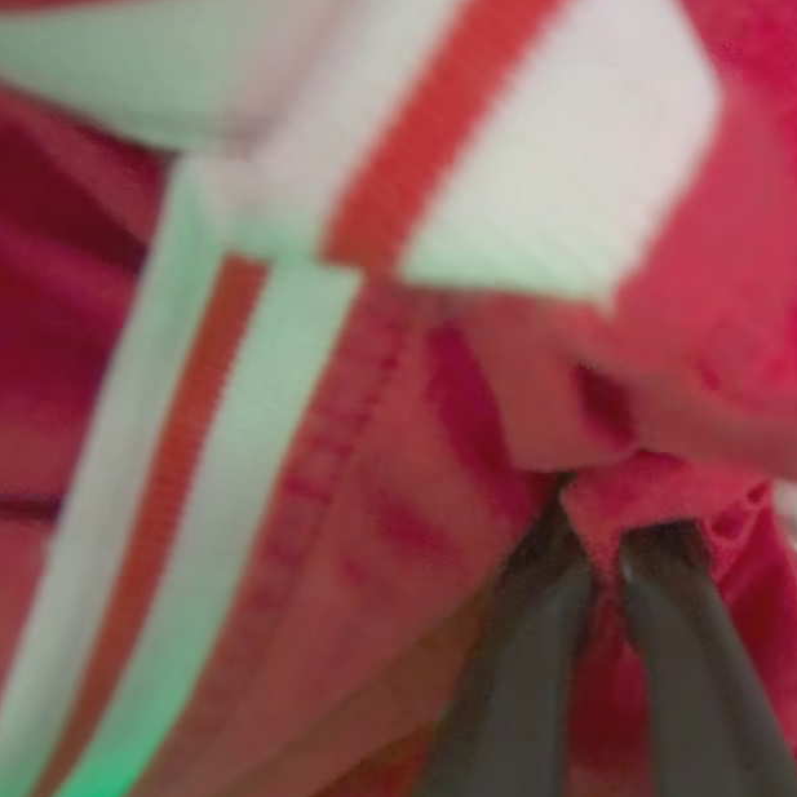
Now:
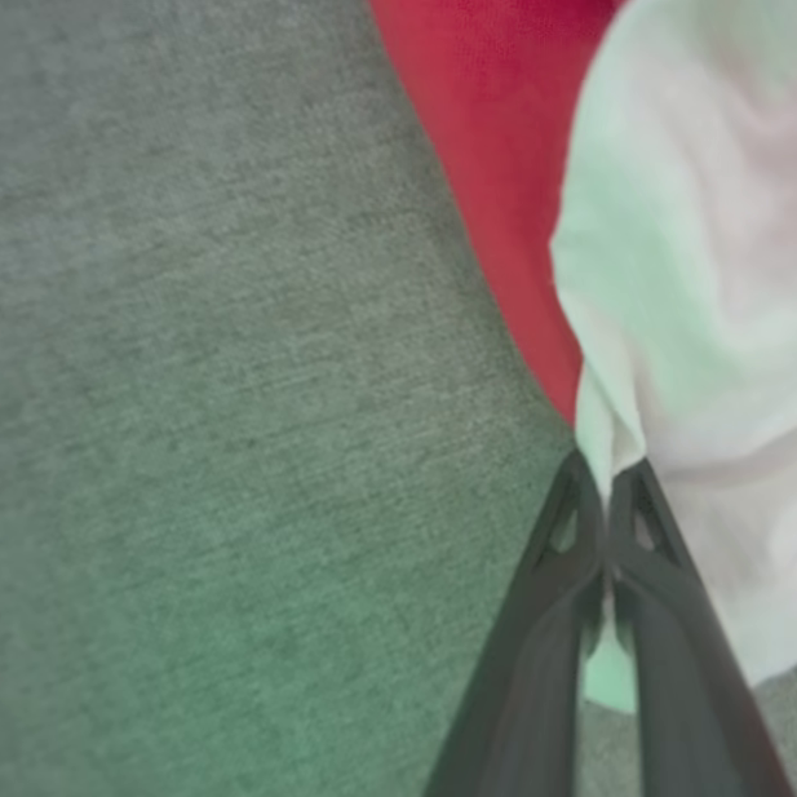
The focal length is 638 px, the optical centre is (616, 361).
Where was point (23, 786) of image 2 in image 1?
out of view
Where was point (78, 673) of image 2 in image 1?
out of view
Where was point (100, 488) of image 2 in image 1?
out of view
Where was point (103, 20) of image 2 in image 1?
out of view
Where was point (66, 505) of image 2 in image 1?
out of view
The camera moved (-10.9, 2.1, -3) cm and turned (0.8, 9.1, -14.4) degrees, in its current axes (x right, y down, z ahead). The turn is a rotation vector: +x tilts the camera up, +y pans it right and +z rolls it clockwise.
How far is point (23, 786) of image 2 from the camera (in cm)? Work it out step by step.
Same point in image 1: out of view, so can't triangulate
Estimated depth: about 8.9 cm
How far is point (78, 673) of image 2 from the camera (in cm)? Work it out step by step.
Same point in image 1: out of view, so can't triangulate
Estimated depth: about 9.0 cm
